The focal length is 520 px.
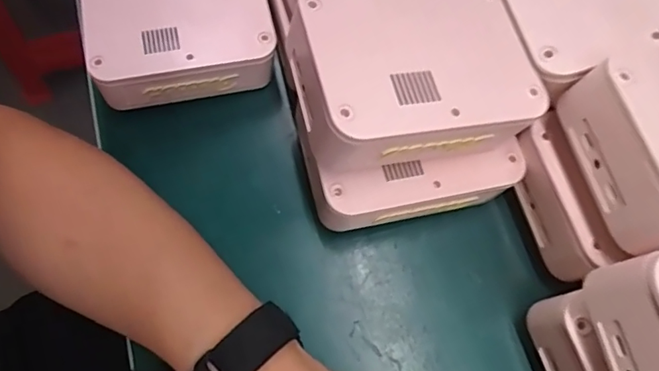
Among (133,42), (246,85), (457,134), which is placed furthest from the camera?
(246,85)

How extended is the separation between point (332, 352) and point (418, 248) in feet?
0.292

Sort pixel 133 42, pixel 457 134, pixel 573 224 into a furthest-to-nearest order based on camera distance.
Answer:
pixel 133 42 → pixel 573 224 → pixel 457 134

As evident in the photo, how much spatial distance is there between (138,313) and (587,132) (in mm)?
260

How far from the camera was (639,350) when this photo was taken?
24.2cm

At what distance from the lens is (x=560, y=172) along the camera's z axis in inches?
12.28

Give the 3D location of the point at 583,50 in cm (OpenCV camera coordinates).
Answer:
(13.8, -7.4, 28.8)

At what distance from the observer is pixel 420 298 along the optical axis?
1.145ft

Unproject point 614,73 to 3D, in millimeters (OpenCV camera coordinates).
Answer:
(140, -56, 262)

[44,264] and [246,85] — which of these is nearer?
[44,264]

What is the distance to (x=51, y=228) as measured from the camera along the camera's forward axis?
0.284m

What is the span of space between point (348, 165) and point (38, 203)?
17.8 centimetres

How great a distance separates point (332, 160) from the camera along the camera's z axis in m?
0.283

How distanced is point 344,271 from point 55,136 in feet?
0.674

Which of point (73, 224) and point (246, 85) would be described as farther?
point (246, 85)

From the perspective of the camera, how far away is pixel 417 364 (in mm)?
336

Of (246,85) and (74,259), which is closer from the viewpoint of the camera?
(74,259)

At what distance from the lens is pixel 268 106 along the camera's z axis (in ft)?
1.283

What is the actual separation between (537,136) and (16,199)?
0.999 ft

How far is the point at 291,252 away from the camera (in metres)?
0.363

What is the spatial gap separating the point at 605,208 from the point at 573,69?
75 millimetres

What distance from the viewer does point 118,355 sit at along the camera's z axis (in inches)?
16.33

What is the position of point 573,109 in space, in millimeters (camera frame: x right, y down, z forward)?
(131, -42, 287)
